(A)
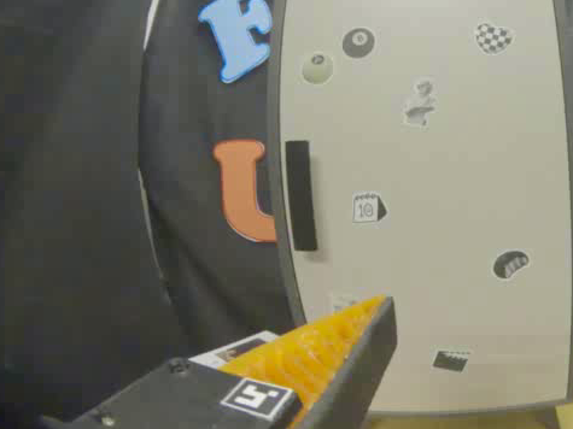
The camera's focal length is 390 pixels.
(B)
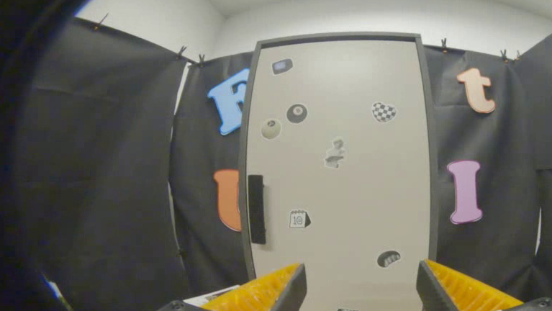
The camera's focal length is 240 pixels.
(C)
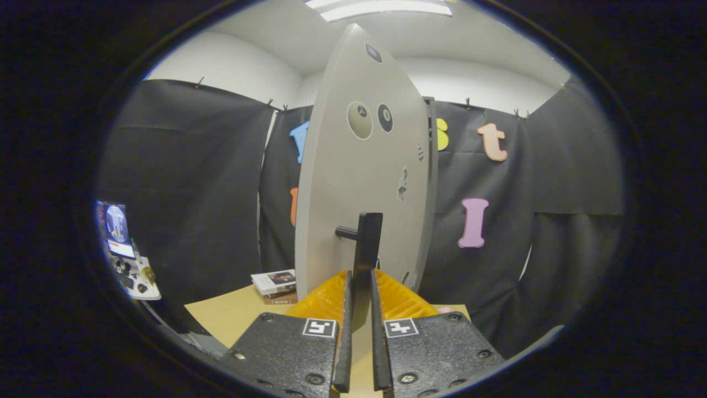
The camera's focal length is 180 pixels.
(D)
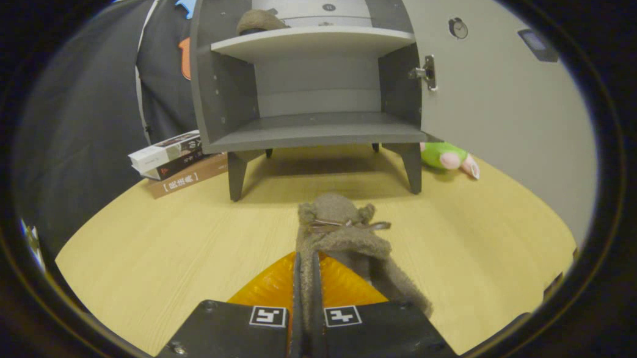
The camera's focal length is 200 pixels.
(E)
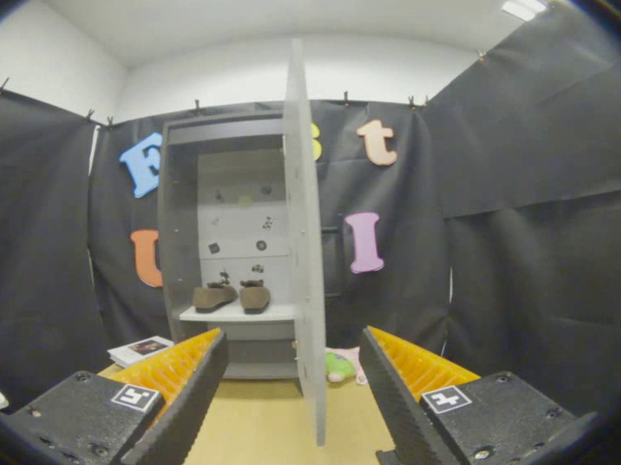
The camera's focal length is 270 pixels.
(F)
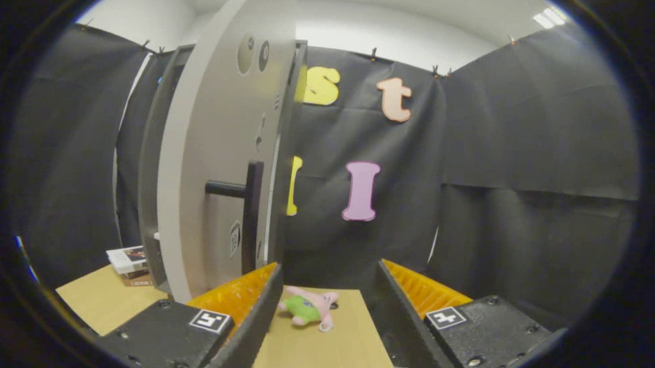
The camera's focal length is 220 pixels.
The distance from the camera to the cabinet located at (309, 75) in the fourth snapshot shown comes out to 45.6 cm.
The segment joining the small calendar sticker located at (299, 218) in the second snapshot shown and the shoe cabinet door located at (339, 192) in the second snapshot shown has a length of 9.7 cm.
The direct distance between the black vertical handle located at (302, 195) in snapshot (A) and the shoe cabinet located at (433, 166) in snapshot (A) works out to 16.5 cm.
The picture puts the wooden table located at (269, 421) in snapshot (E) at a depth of 55.7 cm.
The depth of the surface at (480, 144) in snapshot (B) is 73.4 cm.
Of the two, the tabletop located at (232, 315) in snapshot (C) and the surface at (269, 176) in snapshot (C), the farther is the surface at (269, 176) in snapshot (C).
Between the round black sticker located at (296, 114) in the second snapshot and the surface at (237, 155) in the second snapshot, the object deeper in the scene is the surface at (237, 155) in the second snapshot.
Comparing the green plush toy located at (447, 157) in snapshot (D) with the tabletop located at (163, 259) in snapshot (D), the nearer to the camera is the tabletop.
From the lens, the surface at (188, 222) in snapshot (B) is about 106.1 cm away.
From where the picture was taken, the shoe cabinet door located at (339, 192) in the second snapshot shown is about 41.5 cm away.
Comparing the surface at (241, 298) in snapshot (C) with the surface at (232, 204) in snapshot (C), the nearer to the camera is the surface at (241, 298) in snapshot (C).
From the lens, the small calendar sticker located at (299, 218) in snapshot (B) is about 43.5 cm away.
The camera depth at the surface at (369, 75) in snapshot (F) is 102.1 cm.
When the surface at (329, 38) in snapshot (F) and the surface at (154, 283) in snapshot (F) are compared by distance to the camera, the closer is the surface at (154, 283) in snapshot (F).
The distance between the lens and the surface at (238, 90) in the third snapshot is 96.6 cm.
